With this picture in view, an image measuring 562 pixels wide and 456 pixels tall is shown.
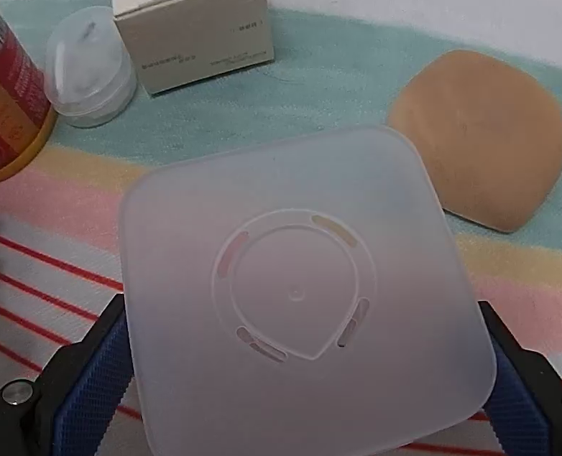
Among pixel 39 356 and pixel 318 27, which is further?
pixel 318 27

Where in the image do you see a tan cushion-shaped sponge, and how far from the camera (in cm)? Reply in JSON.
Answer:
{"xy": [481, 139], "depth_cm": 13.2}

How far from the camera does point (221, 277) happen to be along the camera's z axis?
0.334ft

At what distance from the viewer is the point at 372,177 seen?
110 mm

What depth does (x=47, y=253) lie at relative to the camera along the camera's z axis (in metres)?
0.14

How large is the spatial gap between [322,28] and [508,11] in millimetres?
91

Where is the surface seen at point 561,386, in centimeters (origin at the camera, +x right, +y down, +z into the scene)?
(5.7, 3.5, 7.4)

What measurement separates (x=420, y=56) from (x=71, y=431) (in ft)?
0.55

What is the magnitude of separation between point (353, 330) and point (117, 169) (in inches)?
4.05

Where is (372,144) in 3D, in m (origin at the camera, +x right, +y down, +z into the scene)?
(0.024, -0.022, 0.113)

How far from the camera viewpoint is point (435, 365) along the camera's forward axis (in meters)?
0.09

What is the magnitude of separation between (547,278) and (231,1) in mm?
139

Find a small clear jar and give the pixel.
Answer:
(91, 67)

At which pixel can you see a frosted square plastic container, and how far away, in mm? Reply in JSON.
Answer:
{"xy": [295, 233], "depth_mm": 105}

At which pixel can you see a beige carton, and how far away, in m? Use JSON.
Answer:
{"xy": [190, 3], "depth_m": 0.127}

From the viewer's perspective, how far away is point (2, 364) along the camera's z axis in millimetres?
128

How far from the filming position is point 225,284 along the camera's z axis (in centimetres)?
10.1

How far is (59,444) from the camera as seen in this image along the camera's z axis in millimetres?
66

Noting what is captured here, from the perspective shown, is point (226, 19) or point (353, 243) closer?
point (353, 243)

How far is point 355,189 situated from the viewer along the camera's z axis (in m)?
0.11

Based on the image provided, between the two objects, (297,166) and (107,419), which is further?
(297,166)
